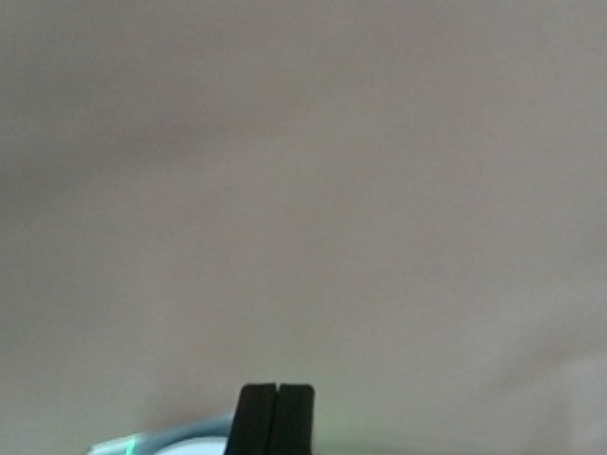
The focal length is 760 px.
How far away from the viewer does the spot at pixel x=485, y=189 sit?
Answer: Estimated at 23.2 inches.
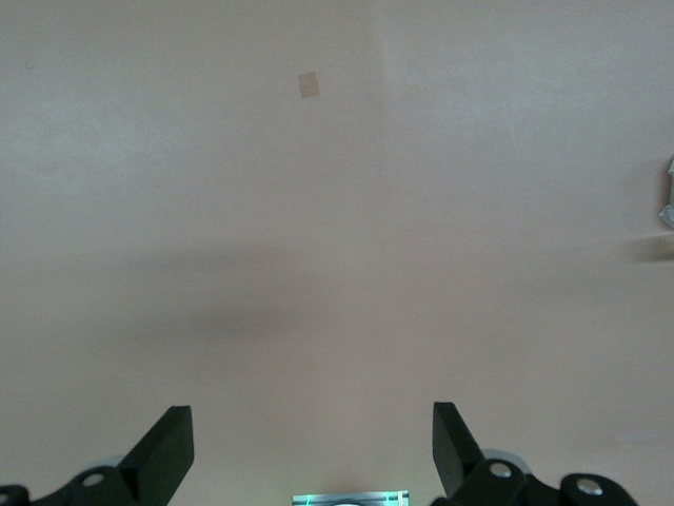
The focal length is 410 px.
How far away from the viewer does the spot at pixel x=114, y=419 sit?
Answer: Estimated at 25.4 inches.
